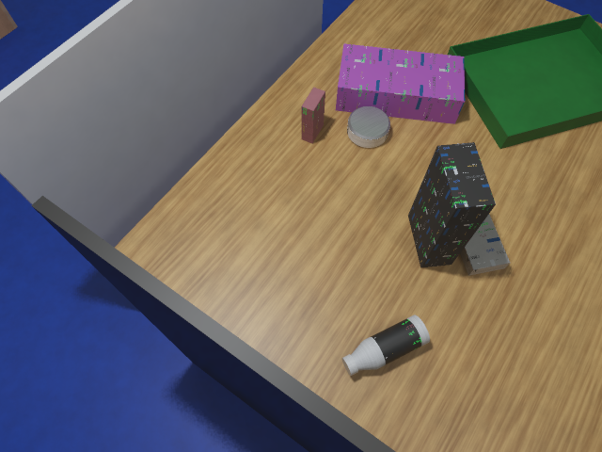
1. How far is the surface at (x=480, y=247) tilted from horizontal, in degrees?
roughly 0 degrees
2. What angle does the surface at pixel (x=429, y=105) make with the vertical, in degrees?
roughly 0 degrees
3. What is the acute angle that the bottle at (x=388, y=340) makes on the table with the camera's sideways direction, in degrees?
roughly 26 degrees
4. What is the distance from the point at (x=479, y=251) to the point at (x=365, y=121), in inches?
roughly 13.2 in
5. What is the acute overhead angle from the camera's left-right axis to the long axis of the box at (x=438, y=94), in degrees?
roughly 8 degrees
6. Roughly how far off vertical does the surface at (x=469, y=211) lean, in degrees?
roughly 1 degree
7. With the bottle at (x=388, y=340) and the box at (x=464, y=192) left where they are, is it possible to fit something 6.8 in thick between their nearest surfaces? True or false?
false
